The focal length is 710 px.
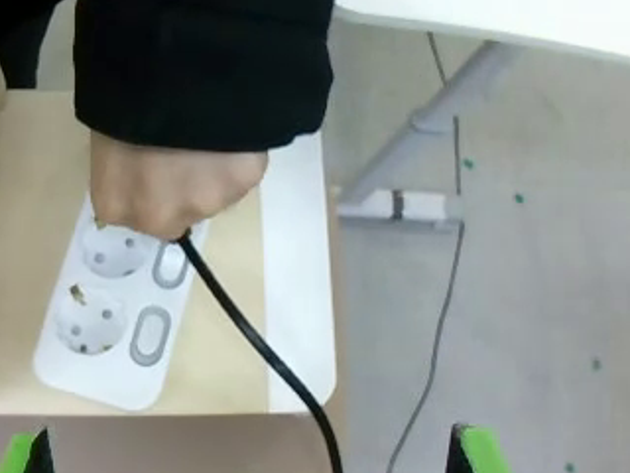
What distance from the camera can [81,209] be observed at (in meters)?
0.407

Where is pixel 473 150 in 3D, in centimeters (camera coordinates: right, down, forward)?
(35.6, -19.0, 157.0)

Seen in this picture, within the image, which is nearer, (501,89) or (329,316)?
(329,316)

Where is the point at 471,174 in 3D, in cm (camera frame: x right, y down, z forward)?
(34.7, -13.6, 155.3)

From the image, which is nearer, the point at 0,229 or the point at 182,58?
the point at 182,58

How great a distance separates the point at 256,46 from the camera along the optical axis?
10.88 inches

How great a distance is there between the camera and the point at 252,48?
276mm

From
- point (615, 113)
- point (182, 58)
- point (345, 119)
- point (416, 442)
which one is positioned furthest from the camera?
point (615, 113)

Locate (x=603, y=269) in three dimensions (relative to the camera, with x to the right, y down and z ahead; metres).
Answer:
(0.680, 0.073, 1.593)

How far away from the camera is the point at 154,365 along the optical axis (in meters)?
0.352

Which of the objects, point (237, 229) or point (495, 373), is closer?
point (237, 229)

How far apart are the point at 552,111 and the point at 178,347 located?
1.482 m

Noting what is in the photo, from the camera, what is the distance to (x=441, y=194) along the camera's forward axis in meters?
1.515

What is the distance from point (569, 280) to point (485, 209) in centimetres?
26.0

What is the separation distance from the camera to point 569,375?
59.35 inches

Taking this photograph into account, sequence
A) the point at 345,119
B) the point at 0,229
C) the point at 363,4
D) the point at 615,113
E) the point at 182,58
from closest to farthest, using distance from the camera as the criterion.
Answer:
the point at 182,58 → the point at 0,229 → the point at 363,4 → the point at 345,119 → the point at 615,113

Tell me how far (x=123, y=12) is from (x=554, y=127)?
1534mm

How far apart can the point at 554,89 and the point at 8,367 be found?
1.571 m

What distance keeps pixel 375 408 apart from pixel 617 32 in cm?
94.0

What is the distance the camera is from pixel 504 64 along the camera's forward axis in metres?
0.834

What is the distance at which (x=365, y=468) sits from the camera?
1.355m

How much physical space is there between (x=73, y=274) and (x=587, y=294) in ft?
4.634

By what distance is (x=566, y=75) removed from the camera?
1697 millimetres
